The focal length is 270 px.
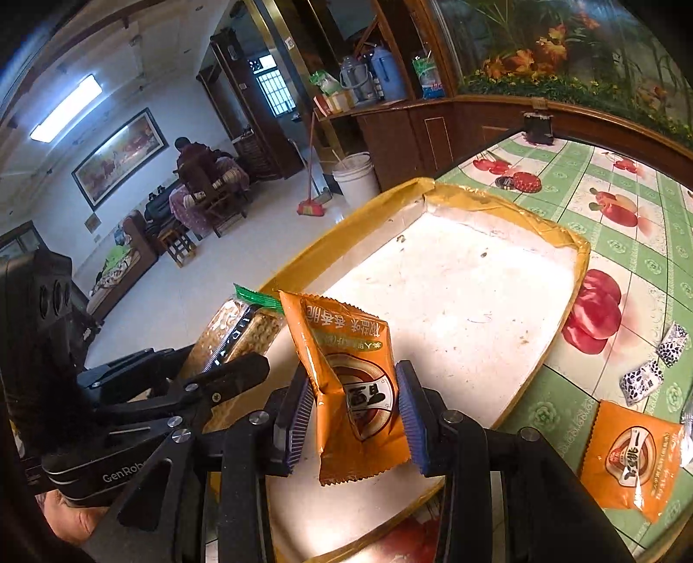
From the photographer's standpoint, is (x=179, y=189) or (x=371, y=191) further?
(x=179, y=189)

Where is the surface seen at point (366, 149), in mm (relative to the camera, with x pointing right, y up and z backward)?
(94, 1136, -1812)

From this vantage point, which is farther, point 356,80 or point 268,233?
point 268,233

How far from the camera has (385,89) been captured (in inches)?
46.17

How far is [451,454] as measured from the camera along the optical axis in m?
0.064

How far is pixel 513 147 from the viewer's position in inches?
13.87

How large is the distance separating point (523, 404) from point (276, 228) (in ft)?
7.845

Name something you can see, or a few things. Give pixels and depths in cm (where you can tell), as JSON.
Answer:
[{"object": "fruit-patterned tablecloth", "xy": [628, 243]}, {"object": "orange snack packet", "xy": [355, 390], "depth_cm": 10.7}]

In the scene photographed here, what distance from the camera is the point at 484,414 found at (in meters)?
0.131

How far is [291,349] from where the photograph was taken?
21.3 centimetres

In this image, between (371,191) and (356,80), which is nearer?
(356,80)

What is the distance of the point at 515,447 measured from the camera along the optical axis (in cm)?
6.1

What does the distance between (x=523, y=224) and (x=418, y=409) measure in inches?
7.42

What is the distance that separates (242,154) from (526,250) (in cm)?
448.6

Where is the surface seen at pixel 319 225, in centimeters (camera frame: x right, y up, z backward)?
(-26.0, 55.6, -198.6)

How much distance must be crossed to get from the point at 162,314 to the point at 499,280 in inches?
105.84

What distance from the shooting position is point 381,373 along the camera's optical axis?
0.376 feet

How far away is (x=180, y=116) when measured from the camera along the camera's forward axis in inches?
120.25
